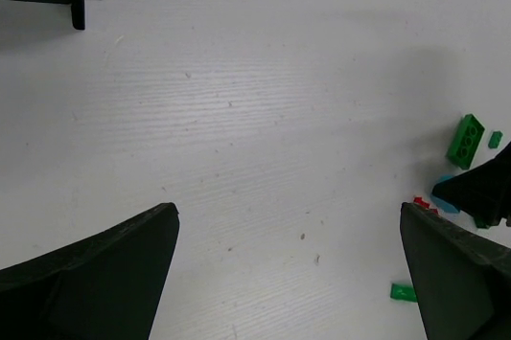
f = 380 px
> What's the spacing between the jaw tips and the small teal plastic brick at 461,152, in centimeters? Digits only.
36.2
